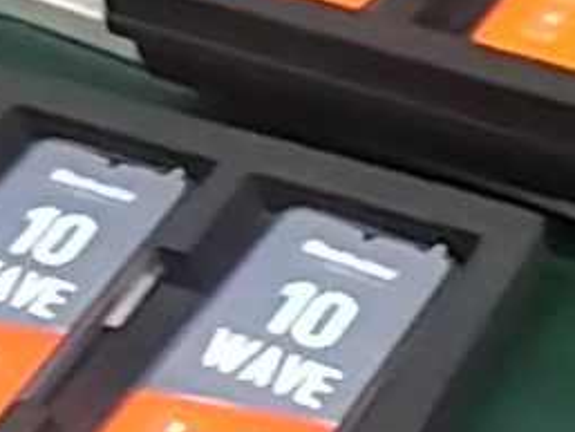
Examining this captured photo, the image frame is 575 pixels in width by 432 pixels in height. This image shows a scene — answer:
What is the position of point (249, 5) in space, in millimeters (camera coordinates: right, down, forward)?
(-14, -82, 594)

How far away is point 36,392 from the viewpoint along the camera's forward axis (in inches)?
21.72

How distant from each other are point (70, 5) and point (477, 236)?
0.882ft

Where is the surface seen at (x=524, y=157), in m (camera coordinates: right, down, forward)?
(0.089, -0.022, 0.563)

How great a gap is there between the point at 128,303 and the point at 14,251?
5.1 cm

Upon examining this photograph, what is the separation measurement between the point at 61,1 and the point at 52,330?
0.725 ft

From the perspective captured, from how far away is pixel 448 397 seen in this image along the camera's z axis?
20.09 inches

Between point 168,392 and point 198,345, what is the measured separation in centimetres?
2.4

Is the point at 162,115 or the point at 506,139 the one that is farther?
the point at 162,115

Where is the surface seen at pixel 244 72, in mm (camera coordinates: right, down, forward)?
(-17, -57, 608)

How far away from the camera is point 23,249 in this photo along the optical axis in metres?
0.60

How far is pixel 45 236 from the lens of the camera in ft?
1.99

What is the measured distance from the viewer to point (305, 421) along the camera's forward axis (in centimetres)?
52.0

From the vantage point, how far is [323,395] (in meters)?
0.53

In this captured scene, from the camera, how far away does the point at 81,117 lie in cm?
64.5

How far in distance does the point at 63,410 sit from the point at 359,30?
0.581 feet

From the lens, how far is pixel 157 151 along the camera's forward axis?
625 millimetres

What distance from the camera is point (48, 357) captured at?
1.844ft

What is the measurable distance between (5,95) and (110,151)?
5.8cm
